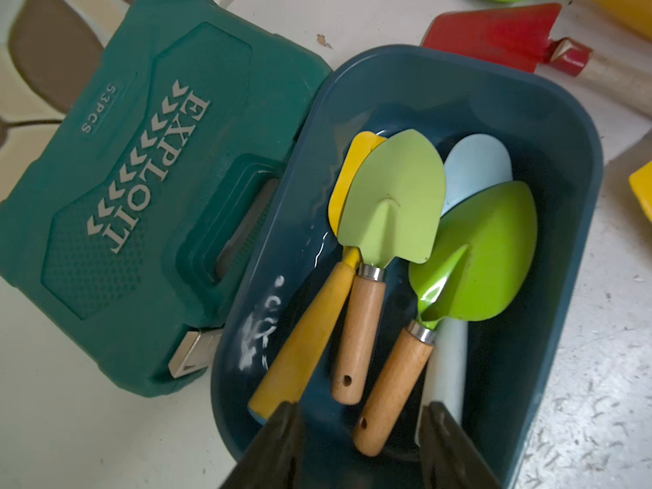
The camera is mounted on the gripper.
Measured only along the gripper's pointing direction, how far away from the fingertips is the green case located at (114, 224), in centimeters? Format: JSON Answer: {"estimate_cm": 12}
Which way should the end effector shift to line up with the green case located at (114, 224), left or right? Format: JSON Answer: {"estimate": "left"}
